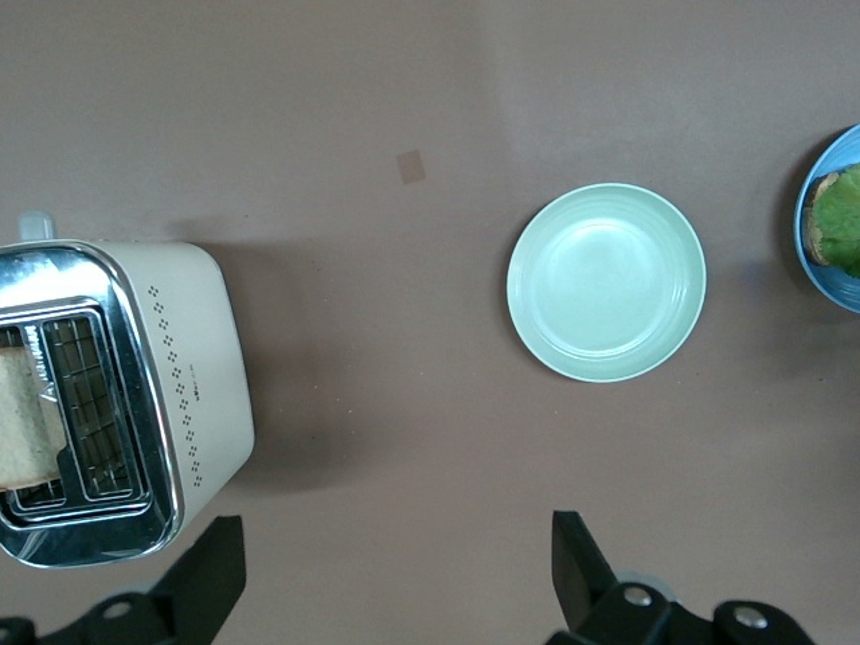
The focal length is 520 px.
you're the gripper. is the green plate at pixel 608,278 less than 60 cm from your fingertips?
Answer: yes
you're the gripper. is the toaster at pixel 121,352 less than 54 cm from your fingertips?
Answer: yes
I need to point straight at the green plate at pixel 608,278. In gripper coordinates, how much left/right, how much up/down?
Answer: 18.9 cm to the right / 8.0 cm up
